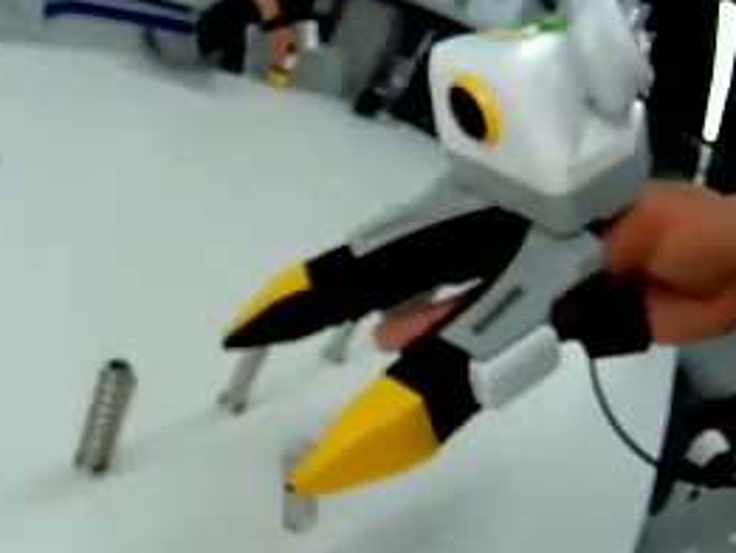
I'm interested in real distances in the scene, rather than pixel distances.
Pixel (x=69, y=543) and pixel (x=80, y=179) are 0.385 meters apart.
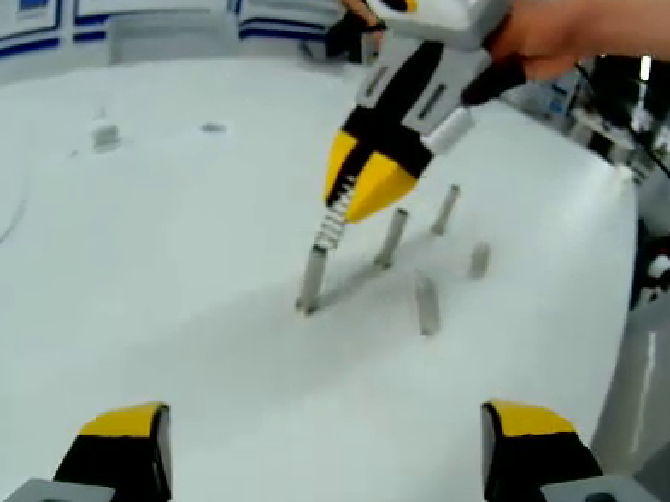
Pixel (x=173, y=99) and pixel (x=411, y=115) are 0.561 meters apart.
